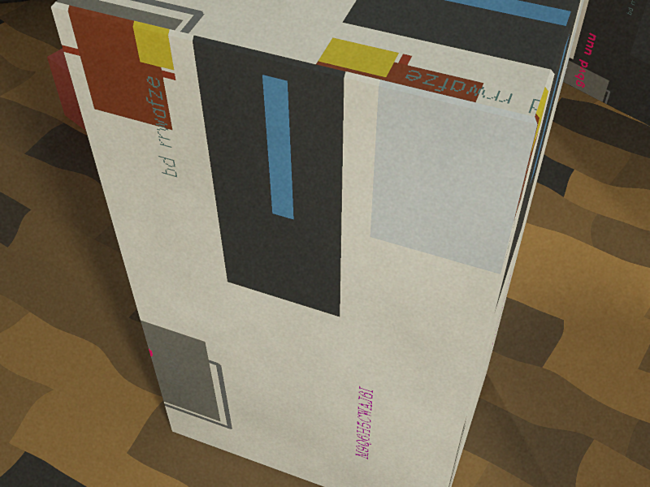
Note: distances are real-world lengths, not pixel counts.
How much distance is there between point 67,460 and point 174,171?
0.145 meters

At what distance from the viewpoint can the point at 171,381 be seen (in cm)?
26.9

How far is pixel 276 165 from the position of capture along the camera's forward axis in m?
0.176

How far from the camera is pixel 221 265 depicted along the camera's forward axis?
0.691 feet

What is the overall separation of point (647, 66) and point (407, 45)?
0.858ft

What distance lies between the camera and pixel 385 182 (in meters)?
0.168

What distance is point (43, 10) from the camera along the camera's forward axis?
0.462 metres

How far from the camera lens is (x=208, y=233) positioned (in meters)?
0.203

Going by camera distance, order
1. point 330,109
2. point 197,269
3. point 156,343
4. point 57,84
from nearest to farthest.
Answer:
point 330,109 → point 197,269 → point 156,343 → point 57,84

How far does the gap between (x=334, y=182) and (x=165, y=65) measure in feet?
0.133

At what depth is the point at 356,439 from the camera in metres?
0.251

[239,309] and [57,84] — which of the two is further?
[57,84]

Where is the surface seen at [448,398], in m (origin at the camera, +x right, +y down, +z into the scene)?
(0.031, 0.039, 0.217)

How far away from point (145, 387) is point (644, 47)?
0.257 m

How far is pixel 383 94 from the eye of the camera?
15.2 cm

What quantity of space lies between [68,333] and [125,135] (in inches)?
6.24

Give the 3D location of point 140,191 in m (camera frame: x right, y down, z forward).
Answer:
(-0.043, -0.012, 0.201)

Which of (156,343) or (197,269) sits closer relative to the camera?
(197,269)

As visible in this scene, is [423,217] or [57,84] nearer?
[423,217]

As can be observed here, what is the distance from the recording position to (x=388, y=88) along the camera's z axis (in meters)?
0.151

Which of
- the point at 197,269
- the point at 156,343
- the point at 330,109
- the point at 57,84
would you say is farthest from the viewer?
the point at 57,84

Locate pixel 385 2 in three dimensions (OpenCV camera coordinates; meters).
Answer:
(0.012, -0.047, 0.166)

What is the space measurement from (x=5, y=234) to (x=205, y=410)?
138 mm
